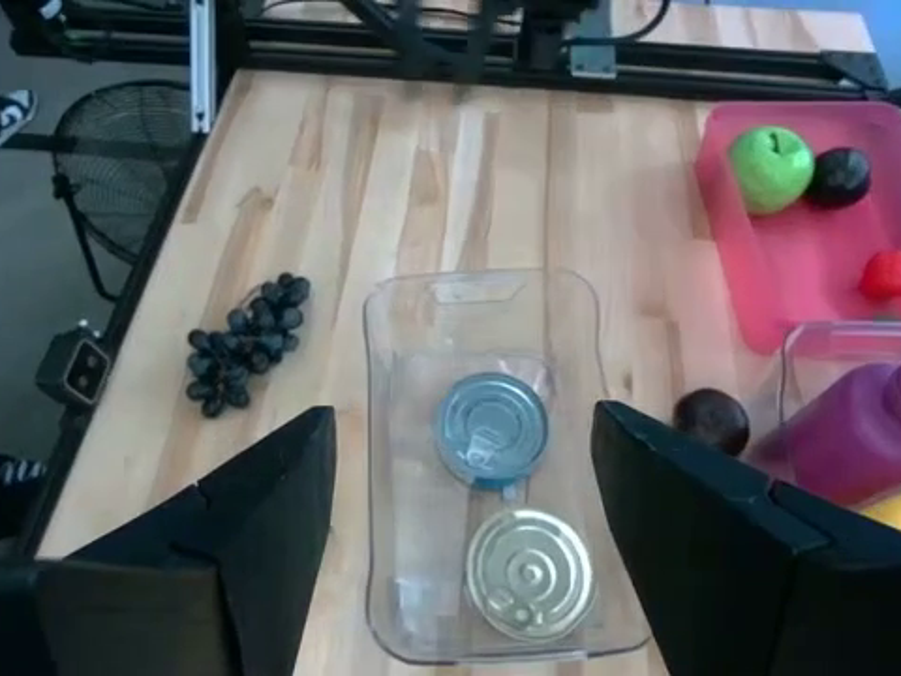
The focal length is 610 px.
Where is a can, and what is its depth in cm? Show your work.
Location: (528, 569)
Endpoints: (530, 509), (530, 641)
Size in the image = 641 - 509 = 132 px
Actual size: about 8.2 cm
Distance from the camera = focal length * actual size / size in the image = 610 * 8.2 / 132 = 37.9 cm
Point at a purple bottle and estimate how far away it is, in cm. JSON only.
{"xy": [879, 434], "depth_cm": 34.7}
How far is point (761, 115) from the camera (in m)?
0.60
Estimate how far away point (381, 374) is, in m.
0.53
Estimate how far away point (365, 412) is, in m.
0.51
